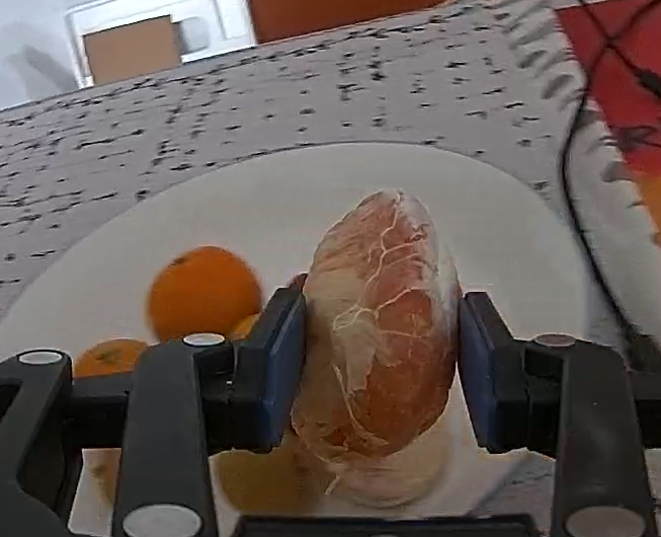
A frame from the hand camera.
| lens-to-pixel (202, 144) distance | 42cm |
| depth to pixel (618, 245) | 26cm |
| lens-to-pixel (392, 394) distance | 12cm |
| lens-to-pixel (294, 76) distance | 47cm |
